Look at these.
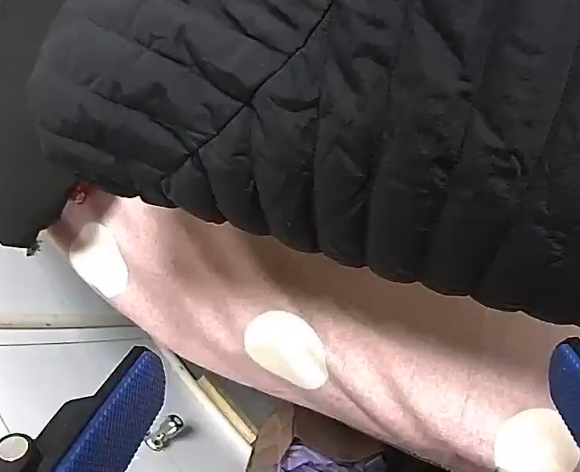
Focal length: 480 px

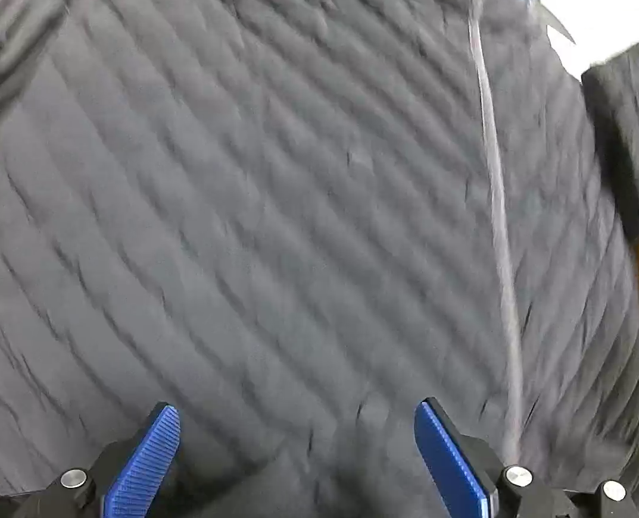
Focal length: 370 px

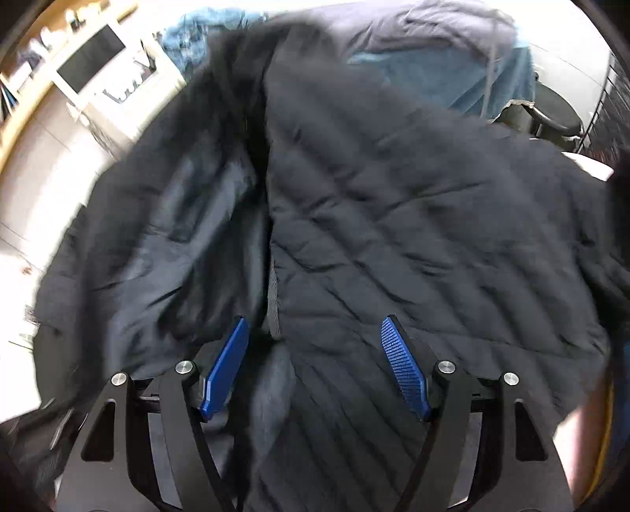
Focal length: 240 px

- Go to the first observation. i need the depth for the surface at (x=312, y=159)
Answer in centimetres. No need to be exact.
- 17 cm.
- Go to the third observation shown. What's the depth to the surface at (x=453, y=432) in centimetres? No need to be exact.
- 4 cm.
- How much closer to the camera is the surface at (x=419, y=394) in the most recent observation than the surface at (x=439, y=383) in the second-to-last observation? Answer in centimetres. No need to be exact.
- 10 cm.
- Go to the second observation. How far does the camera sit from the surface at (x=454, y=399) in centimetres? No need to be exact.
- 16 cm.
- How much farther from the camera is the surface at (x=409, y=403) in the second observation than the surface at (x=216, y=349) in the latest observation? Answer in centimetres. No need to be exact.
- 8 cm.
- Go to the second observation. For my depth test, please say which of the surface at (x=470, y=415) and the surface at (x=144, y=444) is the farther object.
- The surface at (x=470, y=415).
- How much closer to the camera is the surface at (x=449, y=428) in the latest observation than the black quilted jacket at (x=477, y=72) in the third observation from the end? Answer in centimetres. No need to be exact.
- 8 cm.
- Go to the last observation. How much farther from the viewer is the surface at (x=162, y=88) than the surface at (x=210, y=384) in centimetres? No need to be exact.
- 56 cm.
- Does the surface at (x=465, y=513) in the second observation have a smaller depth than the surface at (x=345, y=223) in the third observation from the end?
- Yes.
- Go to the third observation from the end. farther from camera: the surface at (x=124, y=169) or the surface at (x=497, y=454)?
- The surface at (x=497, y=454).
